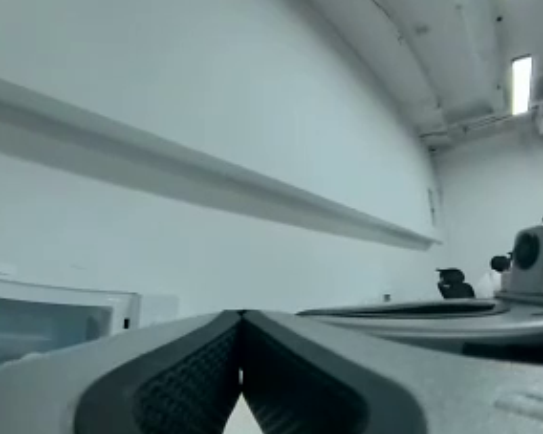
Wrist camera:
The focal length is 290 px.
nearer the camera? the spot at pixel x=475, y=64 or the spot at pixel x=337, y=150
the spot at pixel x=337, y=150

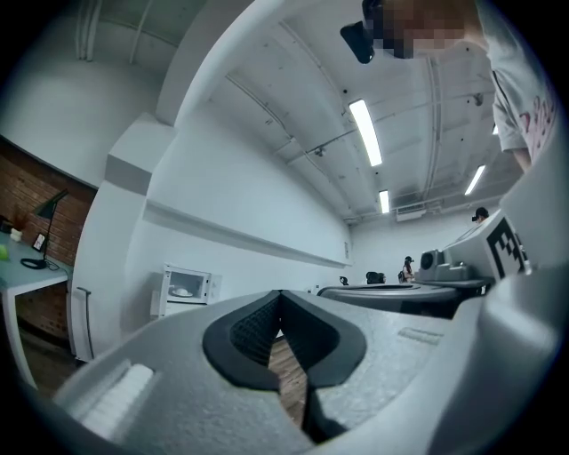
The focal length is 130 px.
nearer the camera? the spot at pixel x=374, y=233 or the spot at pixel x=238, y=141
the spot at pixel x=238, y=141

